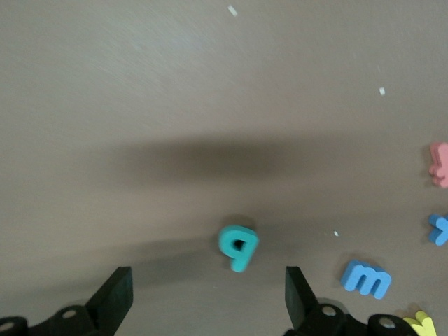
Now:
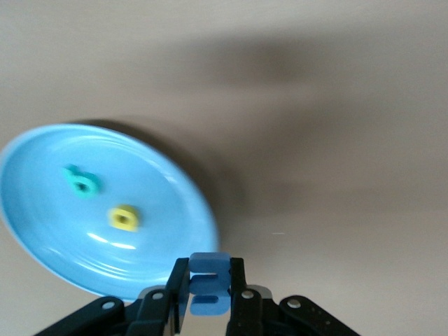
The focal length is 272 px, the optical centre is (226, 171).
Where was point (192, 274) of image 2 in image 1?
moved
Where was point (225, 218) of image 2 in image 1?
out of view
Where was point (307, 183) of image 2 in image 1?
out of view
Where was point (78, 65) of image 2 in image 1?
out of view
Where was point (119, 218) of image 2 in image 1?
out of view
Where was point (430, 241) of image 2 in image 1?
[92, 202]
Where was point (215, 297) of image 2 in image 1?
moved
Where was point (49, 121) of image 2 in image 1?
out of view
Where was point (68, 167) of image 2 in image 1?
out of view
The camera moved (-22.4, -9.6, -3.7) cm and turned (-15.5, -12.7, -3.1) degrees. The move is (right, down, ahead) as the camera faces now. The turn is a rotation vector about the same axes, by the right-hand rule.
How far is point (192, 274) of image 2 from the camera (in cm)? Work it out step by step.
Same point in image 1: it moved, so can't triangulate
Estimated depth ≈ 15.1 cm
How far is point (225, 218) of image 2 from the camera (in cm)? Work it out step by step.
Same point in image 1: out of view, so can't triangulate
Estimated depth ≈ 24.7 cm
